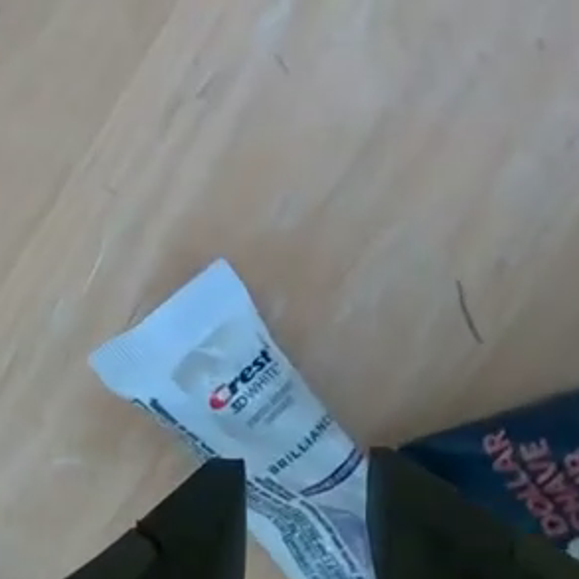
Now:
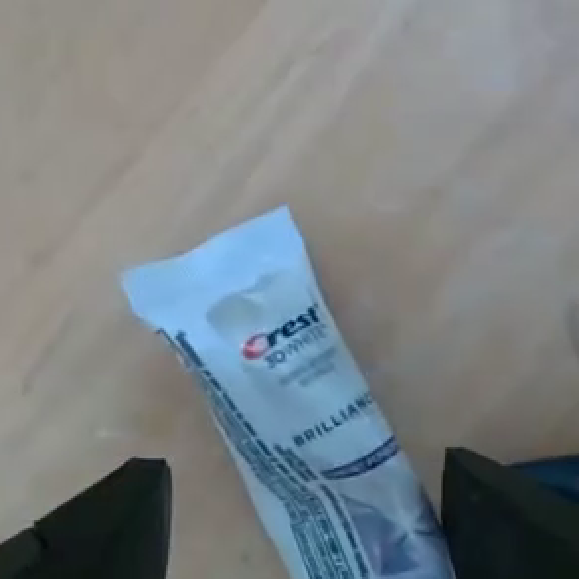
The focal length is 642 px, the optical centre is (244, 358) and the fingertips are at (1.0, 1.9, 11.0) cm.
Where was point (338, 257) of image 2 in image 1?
[251, 271]
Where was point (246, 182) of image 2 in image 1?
[153, 220]
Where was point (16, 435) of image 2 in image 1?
out of view
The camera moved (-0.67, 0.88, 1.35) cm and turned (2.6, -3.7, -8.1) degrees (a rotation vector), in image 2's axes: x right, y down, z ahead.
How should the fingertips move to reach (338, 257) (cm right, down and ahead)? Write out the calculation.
Same point in image 1: (251, 271)
Lens distortion: small
Corrected for the turn = (251, 271) rotated by (-2.6, 3.7, 8.1) degrees = (302, 305)
Disparity in y = 305 - 257 = 48 px
Pixels from centre = 305 - 358 = -53 px
Depth = (focal length · move down - pixels from centre · move ahead) / disparity = (642 · 0.88 - (-53) · 1.35) / 48 = (564.96 - (-71.55)) / 48 = 636.51 / 48 = 13.3 cm
Right of the camera = (x - centre x) · depth / focal length = (338 - 244) · 13.3 / 642 = 1.9 cm
Down from the camera = (y - centre y) · depth / focal length = (257 - 358) · 13.3 / 642 = -2.1 cm
From the fingertips = (right, down, depth) - fingertips = (1.9, -2.1, 13.3) - (1.0, 1.9, 11.0) = (0.9, -4.0, 2.3) cm
Between the fingers? no
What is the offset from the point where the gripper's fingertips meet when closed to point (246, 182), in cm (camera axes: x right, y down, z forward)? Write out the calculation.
Same point in image 1: (153, 220)
Lens distortion: small
Corrected for the turn = (153, 220) rotated by (-2.6, 3.7, 8.1) degrees = (213, 243)
Disparity in y = 243 - 182 = 61 px
Pixels from centre = 243 - 358 = -115 px
Depth = (focal length · move down - pixels from centre · move ahead) / disparity = (642 · 0.88 - (-115) · 1.35) / 61 = (564.96 - (-155.25)) / 61 = 720.21 / 61 = 11.8 cm
Right of the camera = (x - centre x) · depth / focal length = (246 - 244) · 11.8 / 642 = 0.0 cm
Down from the camera = (y - centre y) · depth / focal length = (182 - 358) · 11.8 / 642 = -3.2 cm
From the fingertips = (right, down, depth) - fingertips = (0.0, -3.2, 11.8) - (1.0, 1.9, 11.0) = (-1.0, -5.1, 0.8) cm
Between the fingers? no
